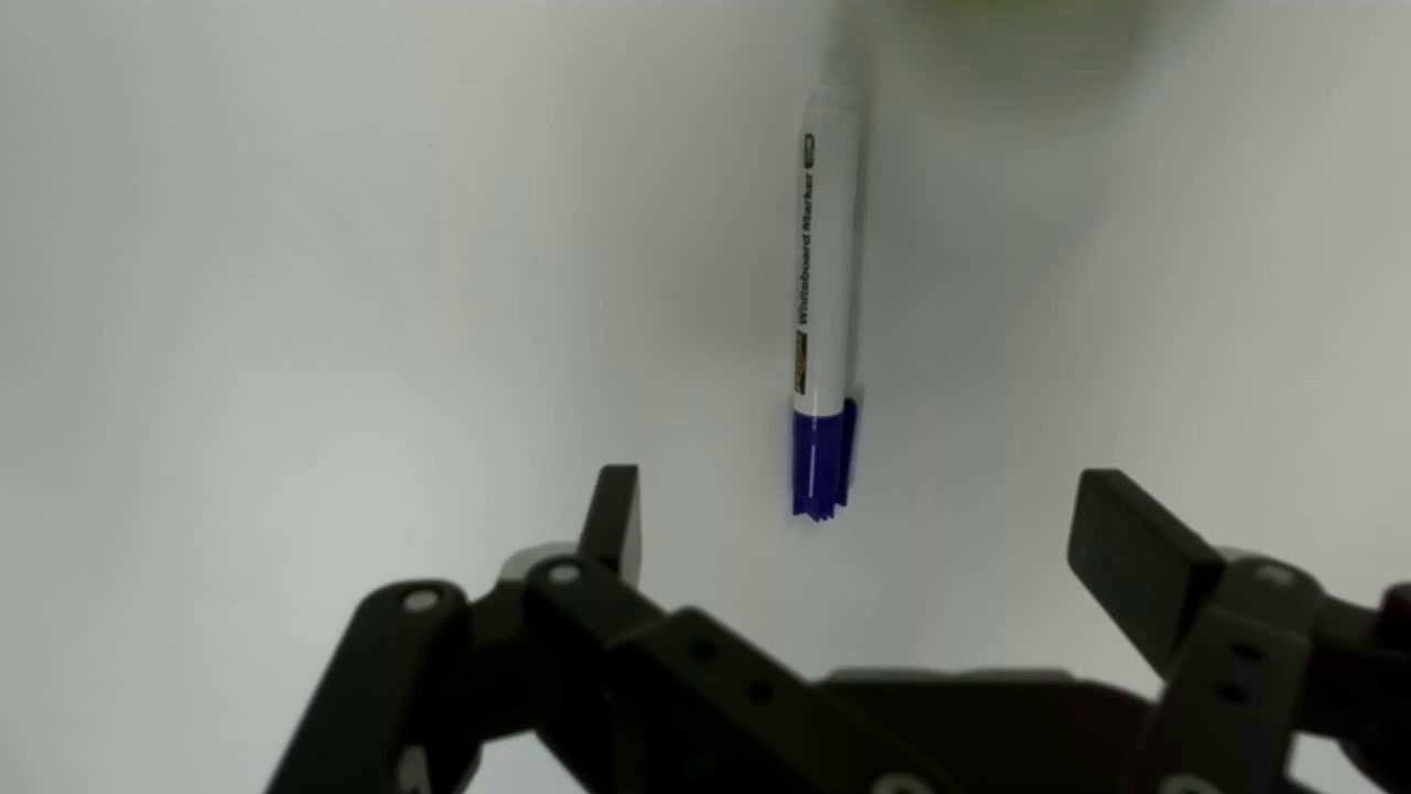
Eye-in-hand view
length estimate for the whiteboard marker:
14.0 cm.
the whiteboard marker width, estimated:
1.6 cm.
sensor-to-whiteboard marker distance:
23.2 cm.
